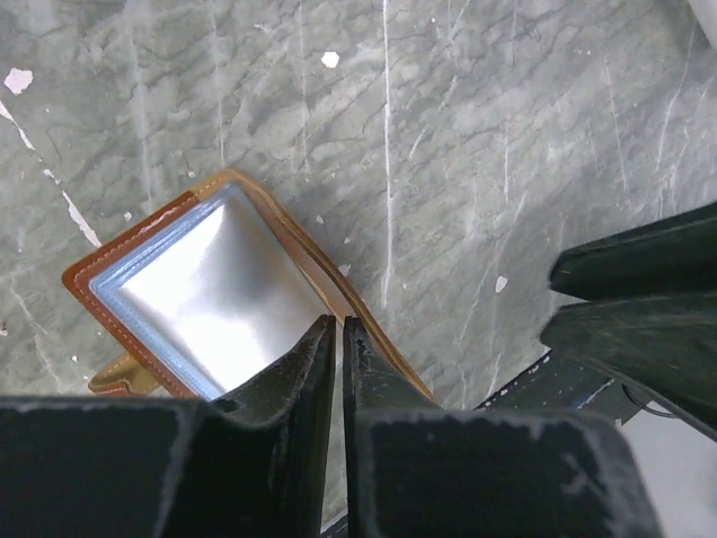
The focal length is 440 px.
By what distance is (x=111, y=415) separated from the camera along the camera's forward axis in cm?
3.4

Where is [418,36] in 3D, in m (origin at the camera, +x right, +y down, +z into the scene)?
(0.028, -0.107, 0.202)

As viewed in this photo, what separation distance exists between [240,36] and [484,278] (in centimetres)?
17.7

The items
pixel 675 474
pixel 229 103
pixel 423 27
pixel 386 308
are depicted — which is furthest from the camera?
pixel 675 474

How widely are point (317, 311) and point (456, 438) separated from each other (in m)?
0.175

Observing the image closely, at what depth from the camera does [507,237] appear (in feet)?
0.854

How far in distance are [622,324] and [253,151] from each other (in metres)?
0.146

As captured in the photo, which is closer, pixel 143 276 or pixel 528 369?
pixel 143 276

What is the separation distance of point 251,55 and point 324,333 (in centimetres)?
11.9

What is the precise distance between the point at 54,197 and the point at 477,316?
0.715 ft

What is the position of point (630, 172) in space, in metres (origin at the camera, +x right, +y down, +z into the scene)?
(0.183, -0.065, 0.295)

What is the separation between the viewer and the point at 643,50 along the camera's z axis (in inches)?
10.61

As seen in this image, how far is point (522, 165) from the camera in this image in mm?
250

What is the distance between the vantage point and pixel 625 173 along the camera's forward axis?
0.960ft

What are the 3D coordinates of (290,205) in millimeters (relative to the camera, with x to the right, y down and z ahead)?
(-30, -28, 196)

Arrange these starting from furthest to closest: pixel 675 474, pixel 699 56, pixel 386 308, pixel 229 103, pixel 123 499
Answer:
pixel 675 474 > pixel 699 56 > pixel 386 308 > pixel 229 103 > pixel 123 499

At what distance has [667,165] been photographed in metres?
0.312

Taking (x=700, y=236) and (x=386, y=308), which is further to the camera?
(x=386, y=308)

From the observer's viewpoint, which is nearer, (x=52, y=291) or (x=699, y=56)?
(x=52, y=291)

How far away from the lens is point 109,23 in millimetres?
151

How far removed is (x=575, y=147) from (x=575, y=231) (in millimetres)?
54

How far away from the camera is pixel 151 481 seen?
0.100ft

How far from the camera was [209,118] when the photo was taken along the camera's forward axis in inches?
6.79
